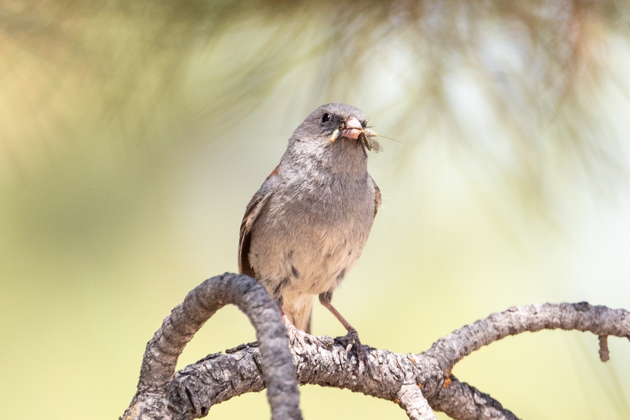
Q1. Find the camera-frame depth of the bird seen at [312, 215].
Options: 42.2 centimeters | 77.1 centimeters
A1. 42.2 centimeters

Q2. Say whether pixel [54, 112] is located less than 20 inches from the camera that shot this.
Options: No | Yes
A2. Yes

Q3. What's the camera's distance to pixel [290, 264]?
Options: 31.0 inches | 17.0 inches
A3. 17.0 inches

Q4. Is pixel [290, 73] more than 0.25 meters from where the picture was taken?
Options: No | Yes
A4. Yes

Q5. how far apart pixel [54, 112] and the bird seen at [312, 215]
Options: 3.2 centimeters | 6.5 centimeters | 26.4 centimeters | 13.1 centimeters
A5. 13.1 centimeters

